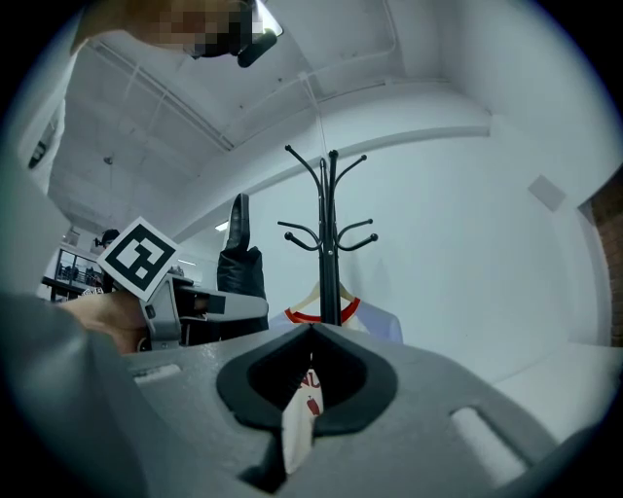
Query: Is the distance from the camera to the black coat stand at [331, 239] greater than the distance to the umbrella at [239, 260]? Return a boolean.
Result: true
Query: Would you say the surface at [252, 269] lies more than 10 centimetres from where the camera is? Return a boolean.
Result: true
